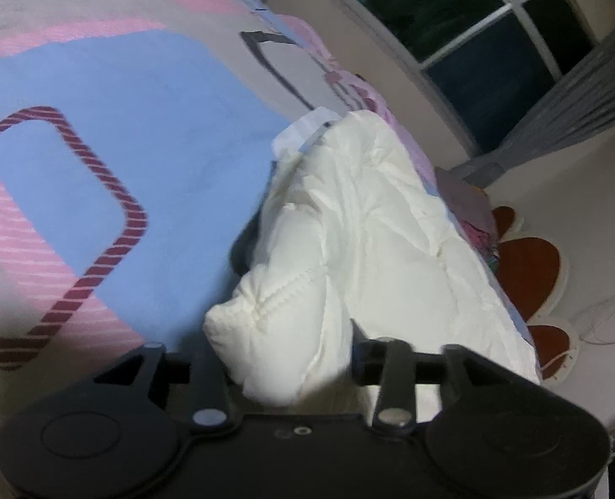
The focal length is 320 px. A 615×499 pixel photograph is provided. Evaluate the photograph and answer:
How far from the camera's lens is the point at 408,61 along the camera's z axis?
1.629m

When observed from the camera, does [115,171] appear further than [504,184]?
No

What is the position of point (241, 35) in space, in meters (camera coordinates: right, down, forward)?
(-0.090, -0.294, 0.352)

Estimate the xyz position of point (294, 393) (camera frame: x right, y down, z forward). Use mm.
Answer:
(-4, 46, 93)

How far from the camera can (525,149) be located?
1.678 m

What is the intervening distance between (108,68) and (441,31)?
2032 mm

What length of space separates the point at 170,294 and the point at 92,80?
0.497 ft

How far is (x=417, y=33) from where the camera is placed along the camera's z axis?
1512 millimetres

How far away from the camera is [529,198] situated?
1.846m

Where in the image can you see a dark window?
(474,42)

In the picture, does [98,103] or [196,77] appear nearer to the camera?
[98,103]

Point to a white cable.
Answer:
[606,317]

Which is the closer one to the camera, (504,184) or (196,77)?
(196,77)

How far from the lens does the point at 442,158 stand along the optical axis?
195.4cm

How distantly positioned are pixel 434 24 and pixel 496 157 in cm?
96.5

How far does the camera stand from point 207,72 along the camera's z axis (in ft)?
0.817

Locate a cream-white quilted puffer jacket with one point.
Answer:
(370, 237)

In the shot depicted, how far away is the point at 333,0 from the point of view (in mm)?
1436

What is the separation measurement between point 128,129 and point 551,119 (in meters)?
2.294

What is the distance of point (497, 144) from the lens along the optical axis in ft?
5.963
